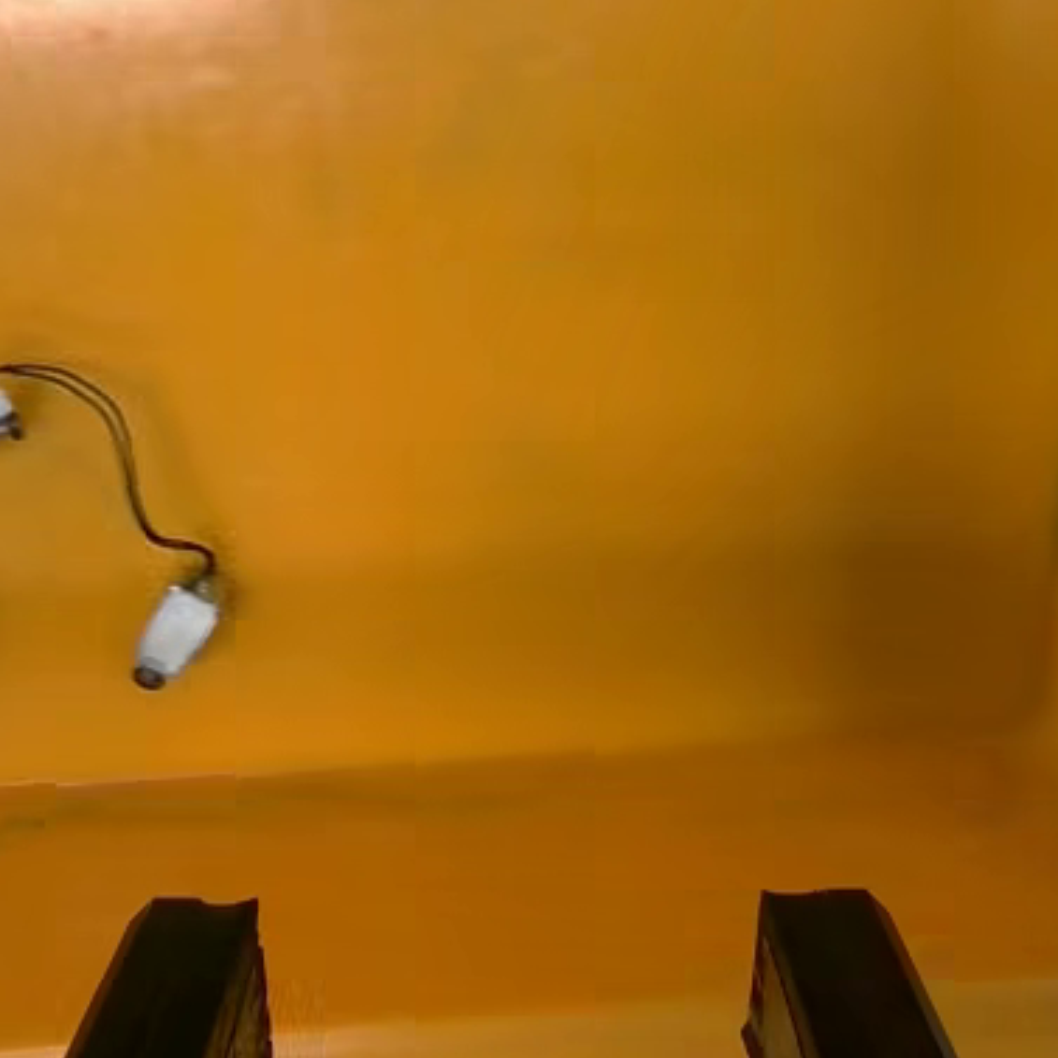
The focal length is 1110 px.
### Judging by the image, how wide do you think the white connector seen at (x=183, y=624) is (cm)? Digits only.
1.2

